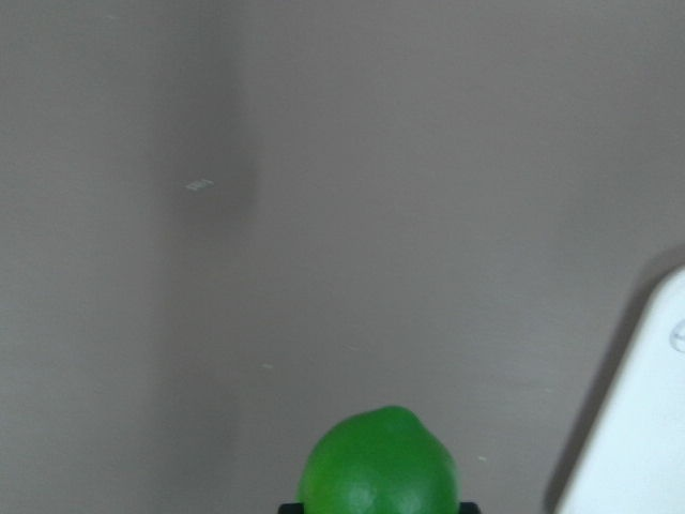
### Is it the case that point (x=643, y=26) is closer to the camera than point (x=611, y=348)? Return a boolean.
True

### Is it the case that point (x=584, y=40) is closer to the camera than point (x=558, y=434)? Return a boolean.
True

### Work out how far point (x=669, y=416) is from the camera's viewpoint. Give it in cm. Digits only.
33.2

### Camera-to-point (x=615, y=162) range? Give it in cm. Digits only.
28.9

